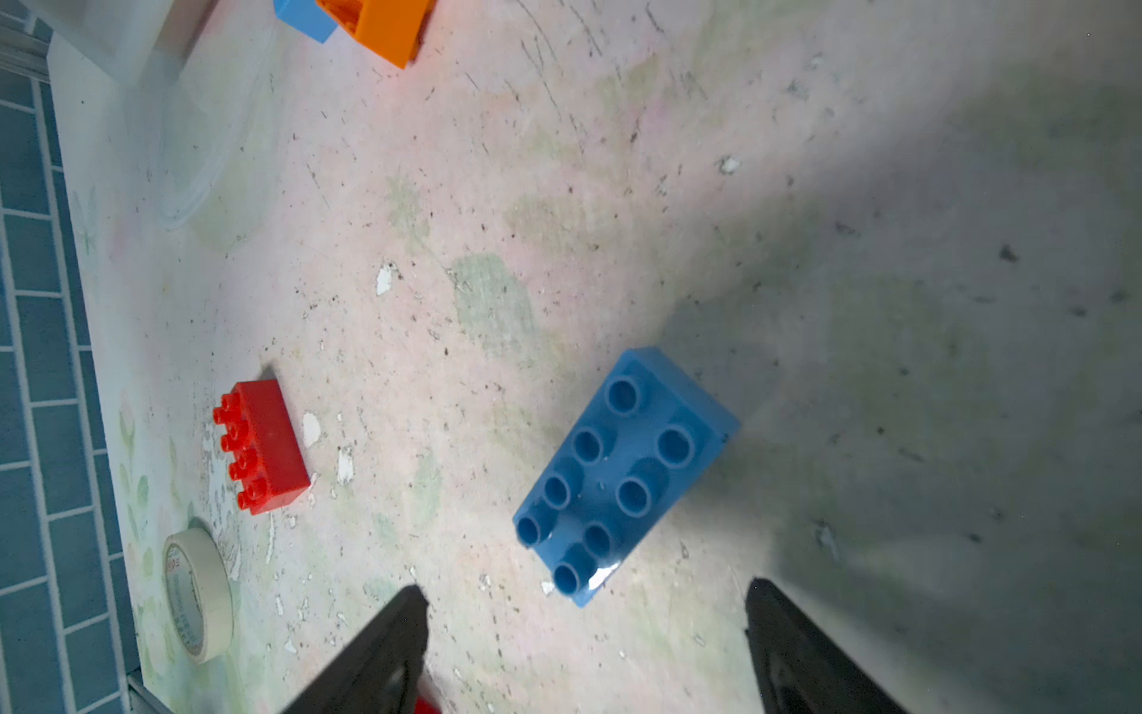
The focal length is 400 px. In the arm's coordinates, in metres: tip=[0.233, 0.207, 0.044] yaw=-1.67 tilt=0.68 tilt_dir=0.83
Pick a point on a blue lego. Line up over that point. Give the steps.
Blue lego: pixel (652, 432)
Going straight down, the gripper lands at: (603, 574)
Error right in the image: about 0.012 m
Error up in the image: about 0.036 m
Image right, in the arm's axes = (cos(yaw), sin(yaw)) = (cos(-1.67), sin(-1.67)) = (-0.099, -0.995)
Image up, in the arm's axes = (-sin(yaw), cos(yaw)) = (0.995, -0.099)
Move = error right * image right + error up * image up = 0.012 * (-0.099, -0.995) + 0.036 * (0.995, -0.099) = (0.035, -0.016) m
Target = tip + move = (0.233, 0.207) + (0.035, -0.016) = (0.268, 0.191) m
Length of the move = sqrt(0.035^2 + (-0.016)^2) = 0.038 m
Lined up to begin with (within 0.02 m)? 0.038 >= 0.02, so no
